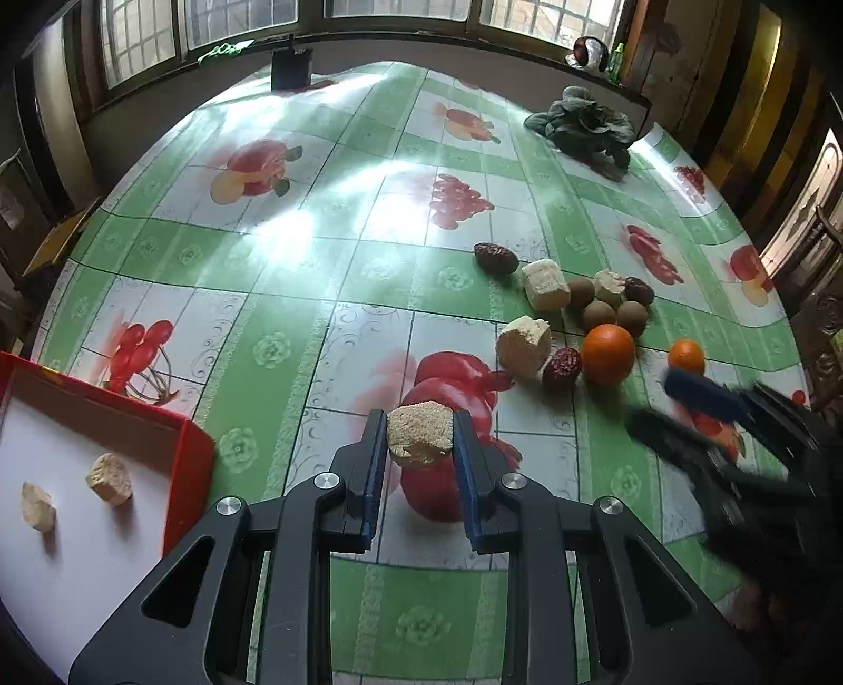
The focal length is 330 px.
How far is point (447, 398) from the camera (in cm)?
16.2
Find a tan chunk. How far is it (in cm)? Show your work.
Pixel: (420, 431)
Opposite edges: (420, 402), (420, 468)
Apparent span = 468 - 402 = 66 px
Actual span ≈ 2.4 cm
Distance from the camera = focal length · actual span / apparent span = 330 · 2.4 / 66 = 12.0 cm
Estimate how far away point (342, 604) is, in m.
0.102
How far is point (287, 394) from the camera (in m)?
0.155
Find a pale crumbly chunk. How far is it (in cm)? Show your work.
Pixel: (525, 339)
Opposite edges: (502, 330), (546, 359)
Apparent span = √((546 - 502)² + (359 - 330)²) = 53 px
Actual span ≈ 2.7 cm
Distance from the camera = focal length · actual span / apparent span = 330 · 2.7 / 53 = 16.8 cm
